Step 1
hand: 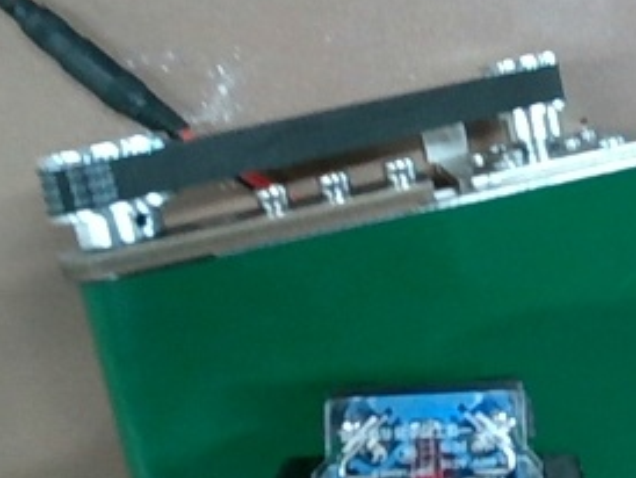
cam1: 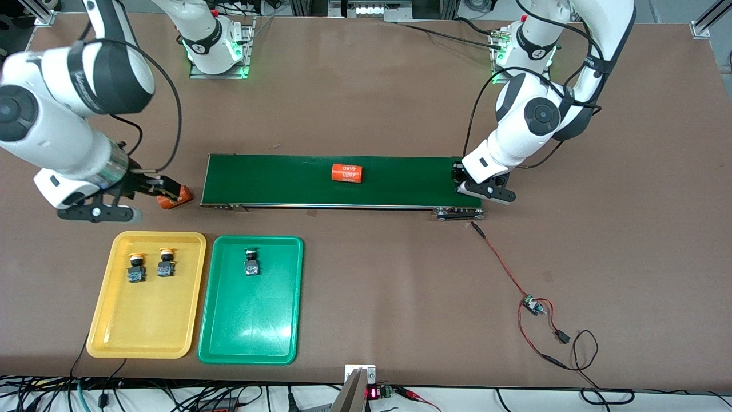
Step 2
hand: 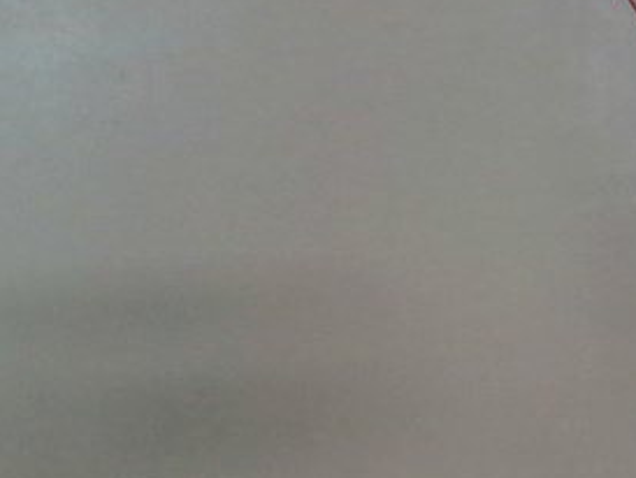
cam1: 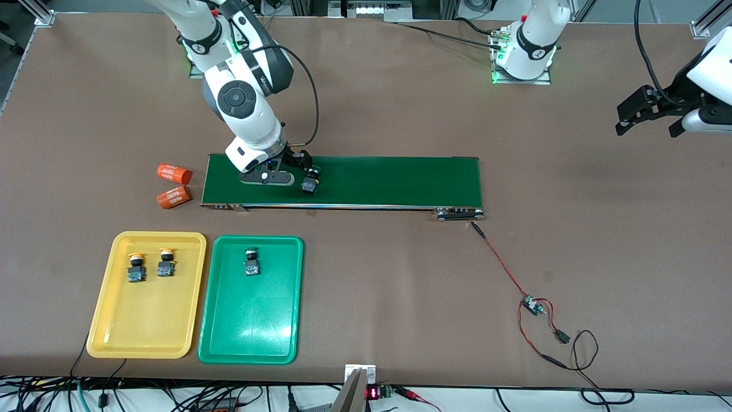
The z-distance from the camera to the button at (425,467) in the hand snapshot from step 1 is 5.8 in.
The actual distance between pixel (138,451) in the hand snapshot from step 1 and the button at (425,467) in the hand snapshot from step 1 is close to 3.4 in.
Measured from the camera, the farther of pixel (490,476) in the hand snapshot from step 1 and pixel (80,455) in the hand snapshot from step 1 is pixel (80,455) in the hand snapshot from step 1.
